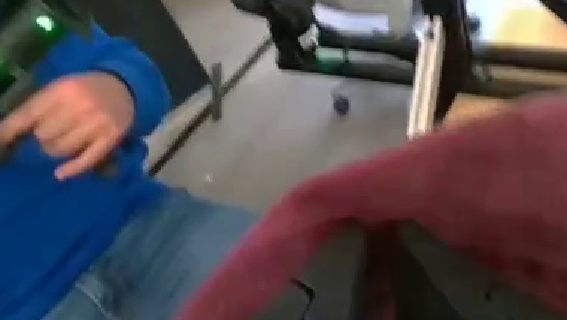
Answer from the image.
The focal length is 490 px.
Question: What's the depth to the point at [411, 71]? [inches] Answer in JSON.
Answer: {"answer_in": 23.8}

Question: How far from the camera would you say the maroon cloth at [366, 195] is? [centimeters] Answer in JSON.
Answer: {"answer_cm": 10.3}

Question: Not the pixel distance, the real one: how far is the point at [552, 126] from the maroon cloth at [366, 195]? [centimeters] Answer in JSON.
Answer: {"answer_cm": 4.4}

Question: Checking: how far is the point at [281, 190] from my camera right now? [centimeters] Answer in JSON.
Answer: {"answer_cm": 183.8}

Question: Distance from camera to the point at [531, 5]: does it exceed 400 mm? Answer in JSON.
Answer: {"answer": true}

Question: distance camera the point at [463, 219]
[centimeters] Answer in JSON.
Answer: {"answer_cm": 10.2}

